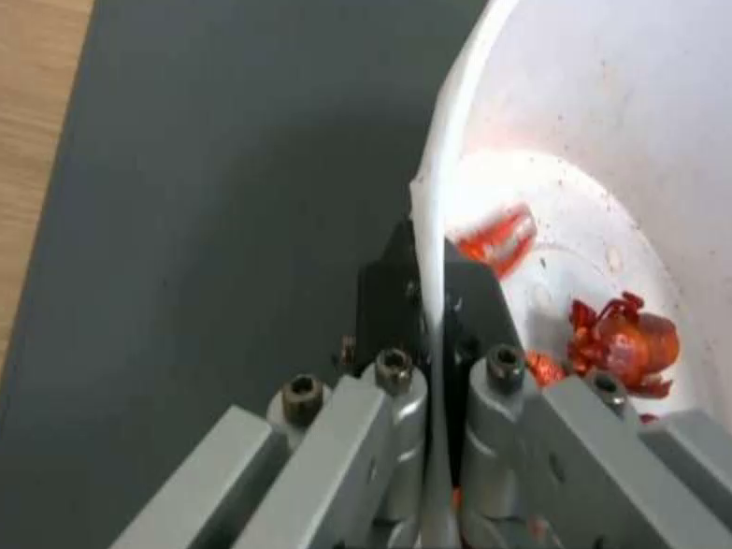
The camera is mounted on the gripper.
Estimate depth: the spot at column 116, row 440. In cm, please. Depth: 17.2 cm.
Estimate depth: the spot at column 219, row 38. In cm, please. Depth: 24.9 cm.
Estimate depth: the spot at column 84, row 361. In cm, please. Depth: 17.7 cm.
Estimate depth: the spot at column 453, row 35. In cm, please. Depth: 31.4 cm.
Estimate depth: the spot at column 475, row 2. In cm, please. Depth: 33.5 cm.
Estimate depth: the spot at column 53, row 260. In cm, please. Depth: 18.5 cm.
